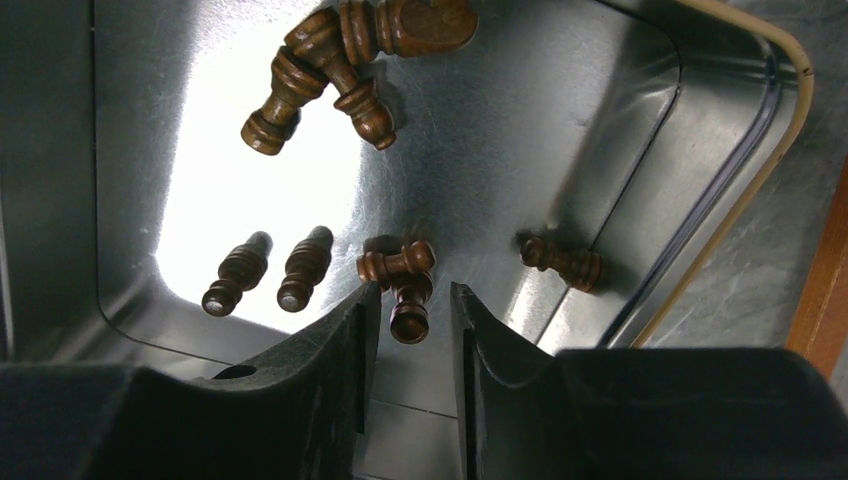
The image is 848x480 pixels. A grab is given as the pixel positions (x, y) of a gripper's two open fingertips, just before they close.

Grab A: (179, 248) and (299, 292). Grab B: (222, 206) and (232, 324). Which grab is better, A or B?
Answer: B

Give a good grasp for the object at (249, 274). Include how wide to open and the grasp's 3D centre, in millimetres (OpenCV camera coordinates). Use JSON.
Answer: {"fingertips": [[222, 218], [255, 317]], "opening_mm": 45, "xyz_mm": [-73, 13, 166]}

